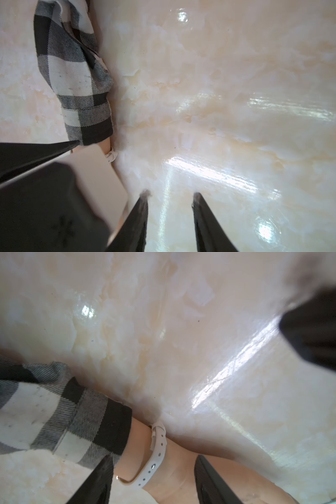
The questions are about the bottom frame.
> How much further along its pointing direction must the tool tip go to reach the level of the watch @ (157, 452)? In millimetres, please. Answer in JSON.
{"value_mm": 18}
